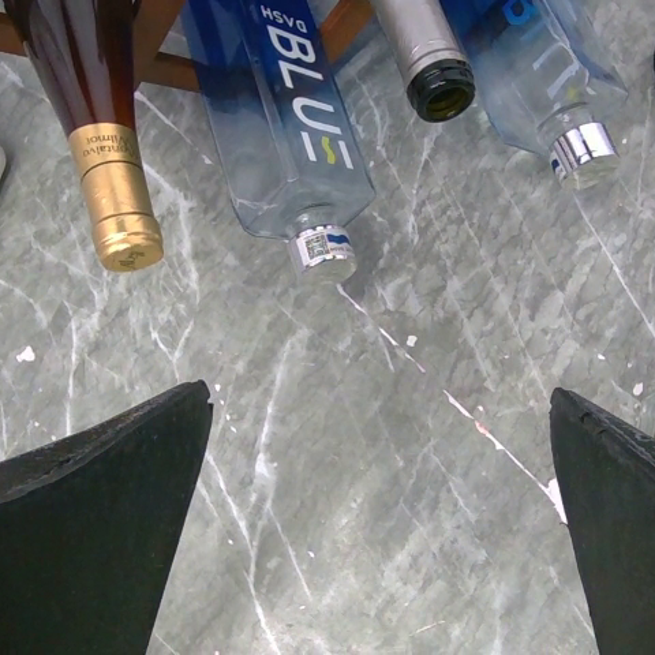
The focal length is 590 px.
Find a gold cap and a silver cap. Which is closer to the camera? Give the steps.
Gold cap: at (104, 142), depth ~ 26.5 cm
Silver cap: at (586, 157), depth ~ 31.0 cm
Comparison: 26.5 < 31.0
Answer: gold cap
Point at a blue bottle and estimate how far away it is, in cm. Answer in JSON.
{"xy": [281, 126], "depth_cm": 30.4}
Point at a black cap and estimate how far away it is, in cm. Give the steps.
Location: (441, 88)
Edge pixels: (412, 105), (473, 75)
Span in pixels = sqrt((473 - 412)**2 + (105 - 75)**2) = 68 px
Actual span ~ 2.8 cm
Depth = focal length * actual span / span in pixels = 590 * 2.8 / 68 = 24.3 cm
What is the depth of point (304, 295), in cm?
39.1
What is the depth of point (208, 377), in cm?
38.1
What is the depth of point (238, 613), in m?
0.343
